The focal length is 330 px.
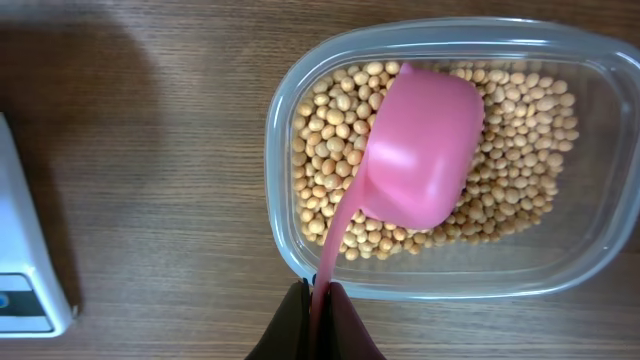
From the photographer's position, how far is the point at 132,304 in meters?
0.241

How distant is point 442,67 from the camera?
15.1 cm

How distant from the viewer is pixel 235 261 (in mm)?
230

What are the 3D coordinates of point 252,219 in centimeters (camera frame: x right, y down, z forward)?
(-4.3, 2.7, 22.0)

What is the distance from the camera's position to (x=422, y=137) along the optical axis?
0.124 m

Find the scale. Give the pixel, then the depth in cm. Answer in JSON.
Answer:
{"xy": [24, 270], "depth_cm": 20.6}

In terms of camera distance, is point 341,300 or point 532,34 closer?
point 341,300

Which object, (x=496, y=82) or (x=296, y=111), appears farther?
(x=496, y=82)

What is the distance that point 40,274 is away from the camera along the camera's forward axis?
0.211 metres

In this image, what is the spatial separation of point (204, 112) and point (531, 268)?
250 millimetres

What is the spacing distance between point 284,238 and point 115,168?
137 mm

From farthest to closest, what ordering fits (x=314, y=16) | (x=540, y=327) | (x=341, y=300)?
(x=540, y=327) → (x=314, y=16) → (x=341, y=300)

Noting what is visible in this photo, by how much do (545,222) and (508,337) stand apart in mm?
100

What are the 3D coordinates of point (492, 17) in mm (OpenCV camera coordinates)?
(99, -92, 182)

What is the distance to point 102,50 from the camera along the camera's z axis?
0.186 metres

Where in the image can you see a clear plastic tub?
(439,285)

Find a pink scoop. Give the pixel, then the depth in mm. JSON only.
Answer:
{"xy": [420, 150], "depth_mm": 124}

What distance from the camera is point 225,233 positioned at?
0.223 meters

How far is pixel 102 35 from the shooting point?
0.183 meters

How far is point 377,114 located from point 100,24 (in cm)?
16.7
